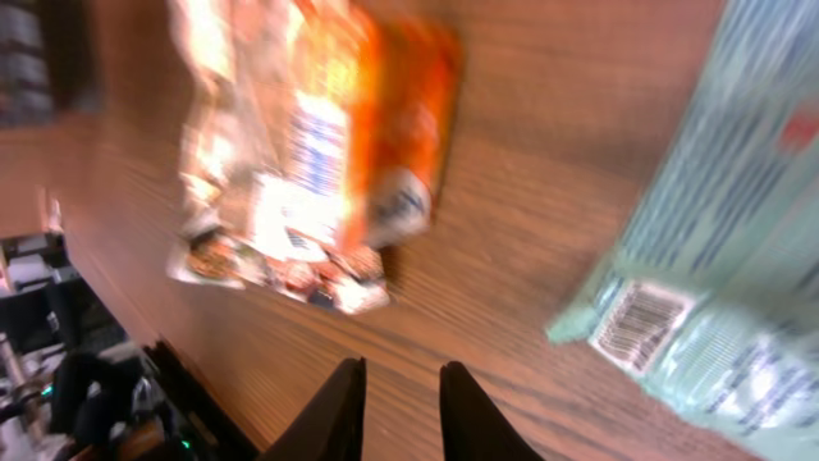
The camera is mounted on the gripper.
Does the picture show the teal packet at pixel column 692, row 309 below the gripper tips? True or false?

False

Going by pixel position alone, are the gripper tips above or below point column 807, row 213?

Below

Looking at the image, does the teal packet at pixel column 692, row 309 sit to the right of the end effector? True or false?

True

